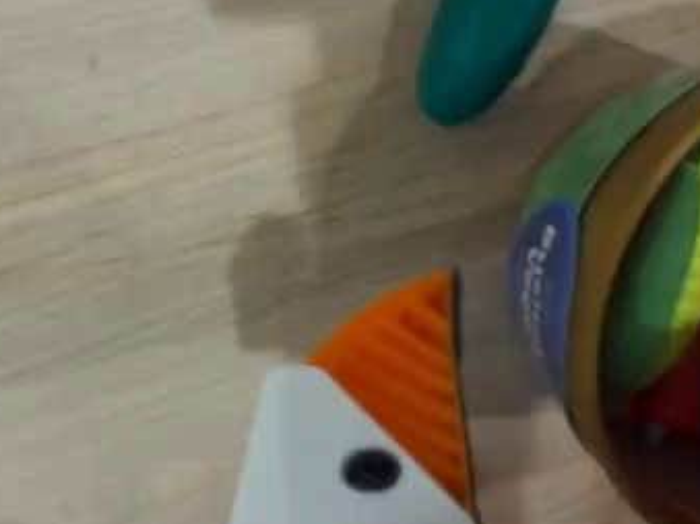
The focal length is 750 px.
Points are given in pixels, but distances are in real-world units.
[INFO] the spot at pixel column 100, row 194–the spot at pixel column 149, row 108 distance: 1.2 inches.
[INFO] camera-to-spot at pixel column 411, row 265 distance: 10.1 inches.
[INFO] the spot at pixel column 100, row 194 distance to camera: 9.4 inches.
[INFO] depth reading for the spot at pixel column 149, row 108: 9.2 inches.
